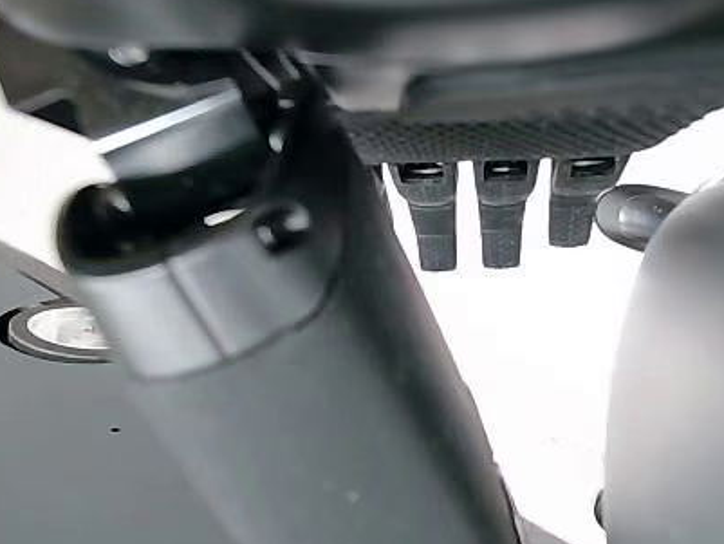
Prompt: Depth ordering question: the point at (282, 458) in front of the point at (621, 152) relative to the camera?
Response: yes

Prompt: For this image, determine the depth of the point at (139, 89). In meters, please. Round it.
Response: 0.06 m

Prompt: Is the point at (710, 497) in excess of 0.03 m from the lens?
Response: yes

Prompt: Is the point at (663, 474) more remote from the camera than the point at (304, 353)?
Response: yes

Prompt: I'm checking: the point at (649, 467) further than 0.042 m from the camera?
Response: yes

